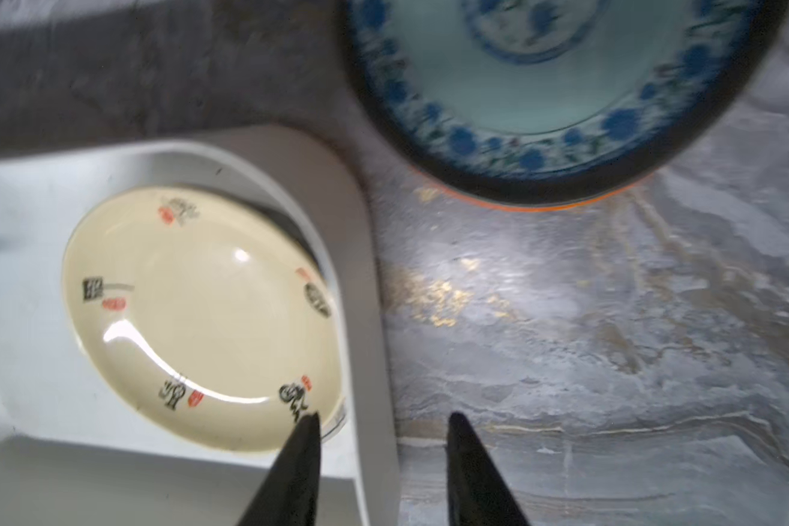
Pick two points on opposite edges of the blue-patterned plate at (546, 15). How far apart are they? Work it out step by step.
Real size ≈ 14.8 cm
Edges: (342, 30), (774, 30)
Size in the image = 774 - 342 = 432 px
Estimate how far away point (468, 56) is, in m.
0.166
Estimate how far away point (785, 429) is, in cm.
19.0
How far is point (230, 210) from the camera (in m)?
0.176
